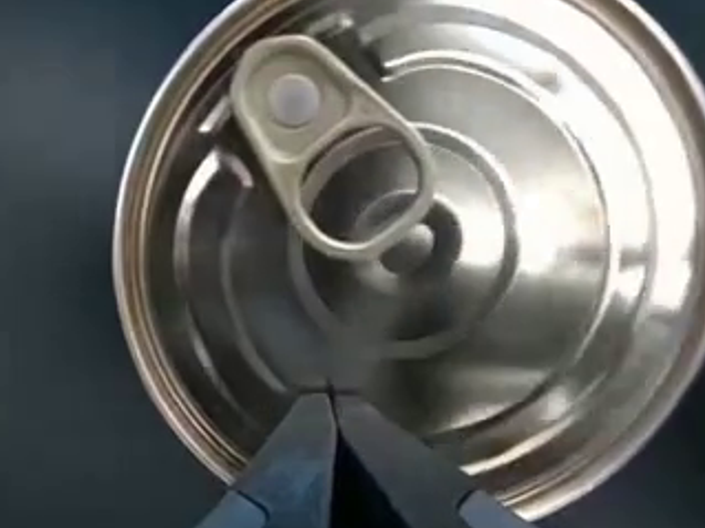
The picture puts the spot at pixel (372, 416) at a depth of 97 mm.
The picture puts the spot at pixel (504, 445) at a depth of 137 mm.
The picture puts the spot at pixel (241, 339) at a depth of 137 mm.
